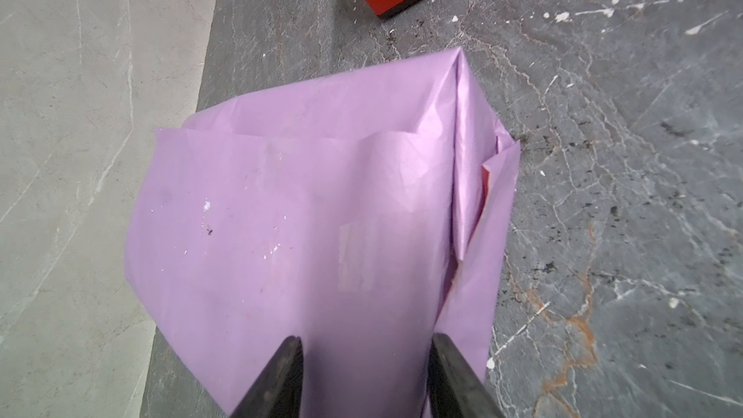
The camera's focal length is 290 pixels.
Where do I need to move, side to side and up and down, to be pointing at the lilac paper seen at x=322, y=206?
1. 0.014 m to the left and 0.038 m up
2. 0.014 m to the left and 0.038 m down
1
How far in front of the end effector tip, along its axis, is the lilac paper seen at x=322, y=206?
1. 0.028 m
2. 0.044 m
1
